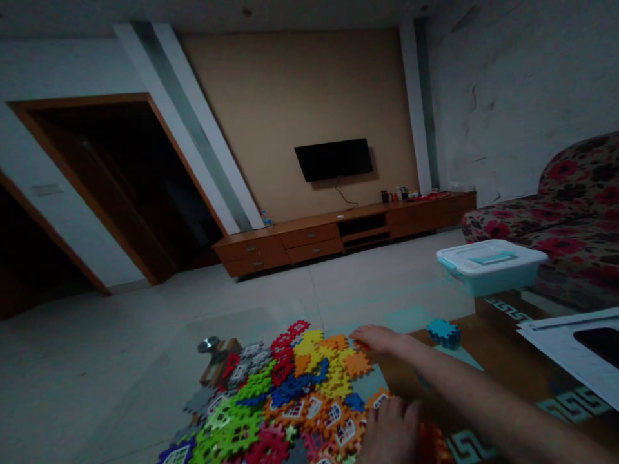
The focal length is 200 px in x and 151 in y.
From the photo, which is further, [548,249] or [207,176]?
[207,176]

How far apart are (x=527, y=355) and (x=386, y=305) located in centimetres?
56.4

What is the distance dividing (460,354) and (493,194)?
2.20 metres

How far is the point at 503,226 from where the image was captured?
892 mm

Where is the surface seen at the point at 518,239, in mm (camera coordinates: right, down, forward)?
(1016, 52, 824)

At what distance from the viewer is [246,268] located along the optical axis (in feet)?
6.33

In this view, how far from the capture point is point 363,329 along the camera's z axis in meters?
0.47

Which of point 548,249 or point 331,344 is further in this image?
point 548,249

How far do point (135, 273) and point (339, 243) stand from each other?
2.68m

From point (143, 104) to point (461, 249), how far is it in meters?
3.54

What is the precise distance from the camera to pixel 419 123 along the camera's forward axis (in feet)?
6.26

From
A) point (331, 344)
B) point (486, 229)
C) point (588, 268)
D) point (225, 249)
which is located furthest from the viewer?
point (225, 249)

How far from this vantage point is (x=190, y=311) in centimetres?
183.9

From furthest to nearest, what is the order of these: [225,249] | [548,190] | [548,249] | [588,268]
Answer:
[225,249]
[548,190]
[548,249]
[588,268]

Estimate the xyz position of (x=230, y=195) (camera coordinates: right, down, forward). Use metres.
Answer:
(-0.711, -0.461, 2.067)

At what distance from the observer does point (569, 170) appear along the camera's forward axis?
3.016ft

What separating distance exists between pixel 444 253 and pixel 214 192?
205.4 cm

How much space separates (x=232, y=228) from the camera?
2.31 metres

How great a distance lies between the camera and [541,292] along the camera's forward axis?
793 millimetres

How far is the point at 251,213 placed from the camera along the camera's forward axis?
7.164 feet

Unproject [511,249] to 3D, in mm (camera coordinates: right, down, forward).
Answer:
(604, 73, 513)

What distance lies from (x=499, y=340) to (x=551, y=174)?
1.36 m
